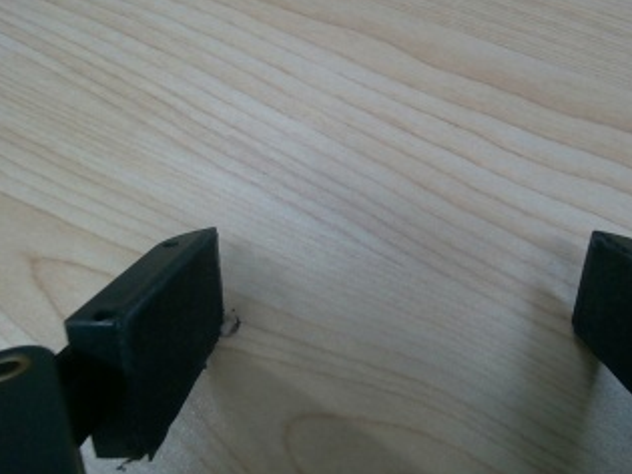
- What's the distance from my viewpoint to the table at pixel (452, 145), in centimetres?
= 12.3
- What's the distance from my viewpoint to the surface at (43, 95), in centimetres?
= 14.3
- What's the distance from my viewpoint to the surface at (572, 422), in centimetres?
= 8.9
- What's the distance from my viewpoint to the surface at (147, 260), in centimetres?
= 7.9
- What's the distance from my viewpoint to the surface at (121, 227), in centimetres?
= 11.9
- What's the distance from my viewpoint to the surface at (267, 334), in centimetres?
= 10.3
